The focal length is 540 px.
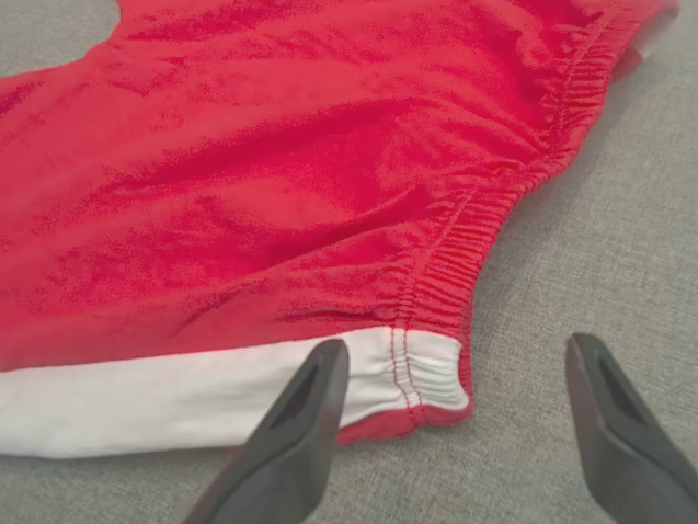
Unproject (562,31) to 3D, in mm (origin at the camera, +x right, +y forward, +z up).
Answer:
(83, 206, 91)

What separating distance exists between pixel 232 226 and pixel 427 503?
109 mm

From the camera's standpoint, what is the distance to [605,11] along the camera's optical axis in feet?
0.651

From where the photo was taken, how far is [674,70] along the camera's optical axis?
0.218m

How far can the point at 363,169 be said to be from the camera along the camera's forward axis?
191 mm

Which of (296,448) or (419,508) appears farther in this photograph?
(419,508)

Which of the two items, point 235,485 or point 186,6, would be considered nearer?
point 235,485

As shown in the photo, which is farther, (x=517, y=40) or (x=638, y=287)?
(x=517, y=40)

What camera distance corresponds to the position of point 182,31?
0.937 feet

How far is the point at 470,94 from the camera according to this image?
199 millimetres

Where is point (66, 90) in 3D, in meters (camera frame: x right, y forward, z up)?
(-0.124, 0.271, 0.076)

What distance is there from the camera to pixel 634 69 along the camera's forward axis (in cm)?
22.0

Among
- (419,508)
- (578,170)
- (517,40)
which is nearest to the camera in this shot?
(419,508)

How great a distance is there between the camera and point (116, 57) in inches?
10.98

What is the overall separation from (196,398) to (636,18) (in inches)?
7.88

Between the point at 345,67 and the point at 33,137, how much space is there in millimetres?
134

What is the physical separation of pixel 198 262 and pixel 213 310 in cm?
2.5

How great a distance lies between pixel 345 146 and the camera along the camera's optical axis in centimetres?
20.1

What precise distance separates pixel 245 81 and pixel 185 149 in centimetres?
4.8

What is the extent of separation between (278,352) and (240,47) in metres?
0.170

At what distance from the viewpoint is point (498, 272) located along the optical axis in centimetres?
17.1

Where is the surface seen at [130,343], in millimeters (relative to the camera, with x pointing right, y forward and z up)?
(-65, 175, -25)

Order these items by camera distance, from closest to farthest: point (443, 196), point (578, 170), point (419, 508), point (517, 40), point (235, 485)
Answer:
1. point (235, 485)
2. point (419, 508)
3. point (443, 196)
4. point (578, 170)
5. point (517, 40)
